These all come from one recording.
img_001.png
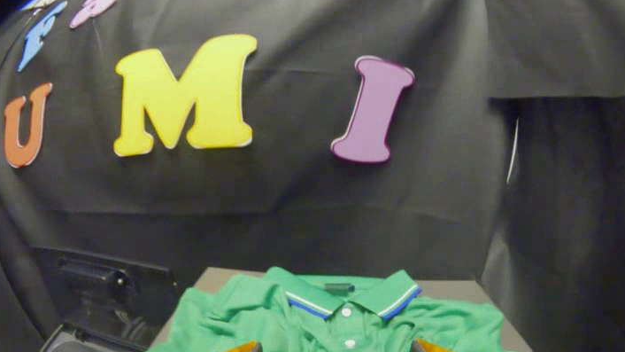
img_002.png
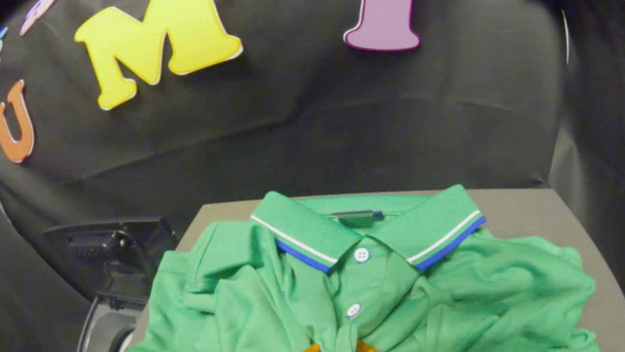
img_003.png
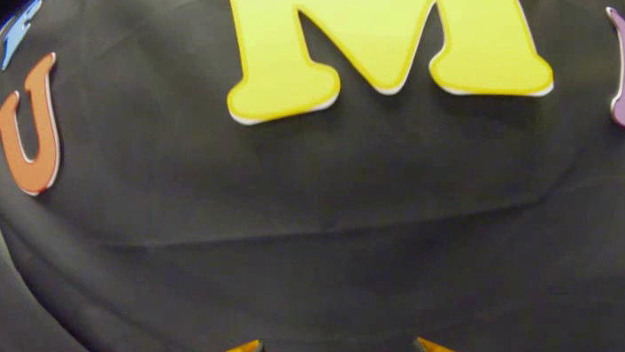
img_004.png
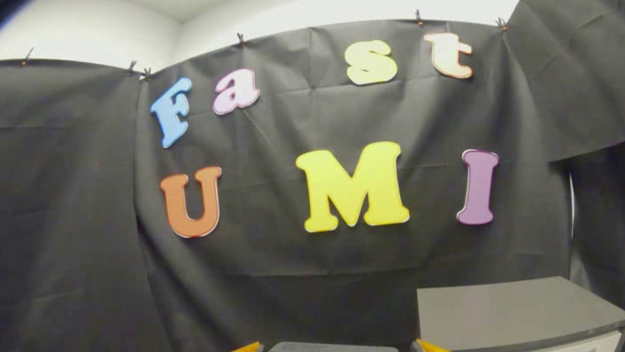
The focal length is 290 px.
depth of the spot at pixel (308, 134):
0.734 m.
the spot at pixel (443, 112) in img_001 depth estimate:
0.640 m.
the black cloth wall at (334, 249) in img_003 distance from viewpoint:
0.374 m.
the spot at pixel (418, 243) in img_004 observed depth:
0.644 m.
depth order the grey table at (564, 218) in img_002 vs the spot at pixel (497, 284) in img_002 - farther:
The grey table at (564, 218) in img_002.
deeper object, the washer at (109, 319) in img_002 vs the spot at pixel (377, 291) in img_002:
The washer at (109, 319) in img_002.
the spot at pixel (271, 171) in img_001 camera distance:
0.654 m.
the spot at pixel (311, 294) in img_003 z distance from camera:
0.407 m.
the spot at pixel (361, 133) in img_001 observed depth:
0.649 m.
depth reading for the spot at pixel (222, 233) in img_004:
0.789 m.
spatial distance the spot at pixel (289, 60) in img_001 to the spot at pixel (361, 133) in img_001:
0.262 m.
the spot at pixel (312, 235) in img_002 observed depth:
0.174 m.
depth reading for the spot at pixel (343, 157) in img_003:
0.327 m.
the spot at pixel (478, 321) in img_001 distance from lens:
0.180 m.
